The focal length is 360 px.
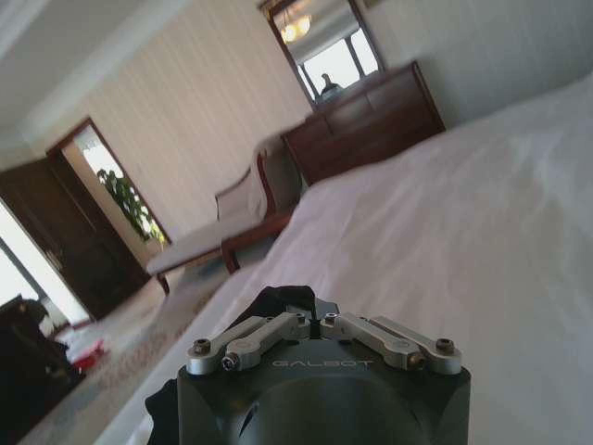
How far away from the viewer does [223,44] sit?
10.724 ft

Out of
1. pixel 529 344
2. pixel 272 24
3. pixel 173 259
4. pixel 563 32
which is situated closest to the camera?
pixel 529 344

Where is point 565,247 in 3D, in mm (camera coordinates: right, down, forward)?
(330, 27, 436)

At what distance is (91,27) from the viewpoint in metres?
3.147

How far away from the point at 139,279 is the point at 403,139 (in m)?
3.809

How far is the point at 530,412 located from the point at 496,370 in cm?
4.8

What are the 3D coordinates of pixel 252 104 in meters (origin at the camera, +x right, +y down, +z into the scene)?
(-0.381, -1.135, 3.416)

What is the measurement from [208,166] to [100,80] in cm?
144.7

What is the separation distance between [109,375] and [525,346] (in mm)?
2897

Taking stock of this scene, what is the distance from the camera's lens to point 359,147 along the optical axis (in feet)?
9.299

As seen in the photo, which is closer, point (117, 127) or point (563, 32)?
point (563, 32)

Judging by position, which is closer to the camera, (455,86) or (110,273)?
(455,86)

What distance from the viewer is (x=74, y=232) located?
14.203 ft

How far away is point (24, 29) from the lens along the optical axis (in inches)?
106.43

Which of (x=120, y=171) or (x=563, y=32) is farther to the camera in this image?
(x=120, y=171)

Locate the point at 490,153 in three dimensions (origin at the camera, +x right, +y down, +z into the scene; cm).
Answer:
(46.4, -16.8, 85.0)

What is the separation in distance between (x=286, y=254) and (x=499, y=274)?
1.897 ft

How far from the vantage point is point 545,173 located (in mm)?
615

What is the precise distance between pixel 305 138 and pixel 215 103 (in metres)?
1.140

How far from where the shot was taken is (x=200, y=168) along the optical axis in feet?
12.674

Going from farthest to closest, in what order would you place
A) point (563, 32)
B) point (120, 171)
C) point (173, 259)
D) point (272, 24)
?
point (120, 171) → point (173, 259) → point (272, 24) → point (563, 32)

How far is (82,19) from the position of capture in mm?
2975

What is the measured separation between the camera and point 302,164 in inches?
119.44
